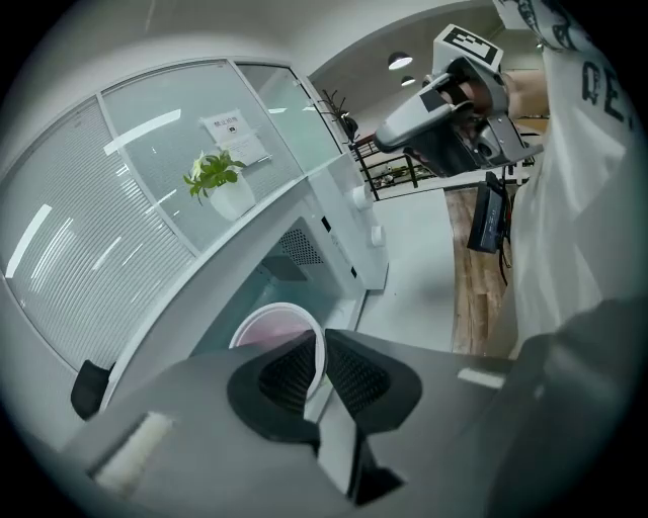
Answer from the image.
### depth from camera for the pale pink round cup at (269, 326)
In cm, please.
around 12.2cm

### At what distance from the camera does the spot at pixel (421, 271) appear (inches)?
around 11.2in

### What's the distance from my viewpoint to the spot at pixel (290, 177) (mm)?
around 1188mm

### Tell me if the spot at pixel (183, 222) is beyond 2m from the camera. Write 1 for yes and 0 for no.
0

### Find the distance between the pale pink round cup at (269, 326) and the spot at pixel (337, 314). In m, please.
around 0.163m

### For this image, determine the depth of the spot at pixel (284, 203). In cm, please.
around 15.5cm

